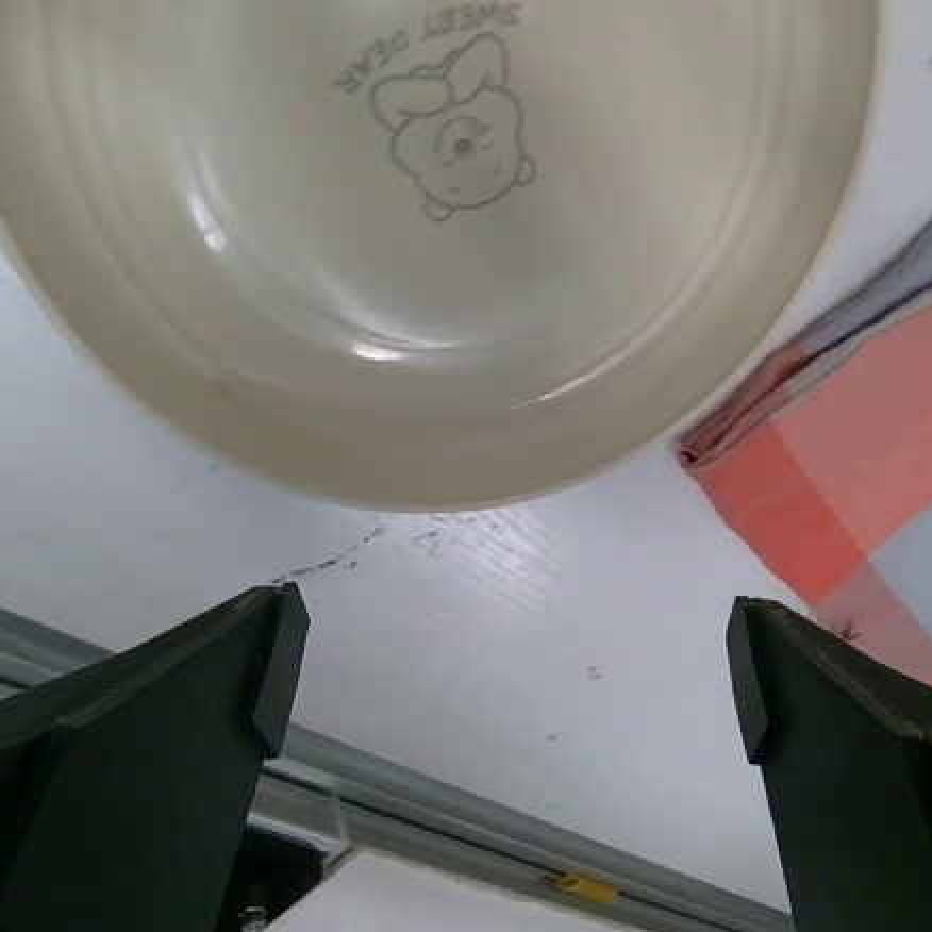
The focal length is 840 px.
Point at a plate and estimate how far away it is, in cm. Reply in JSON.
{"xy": [413, 254], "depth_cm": 21.7}
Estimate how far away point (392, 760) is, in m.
0.342
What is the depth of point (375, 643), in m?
0.299
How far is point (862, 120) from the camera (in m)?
0.214
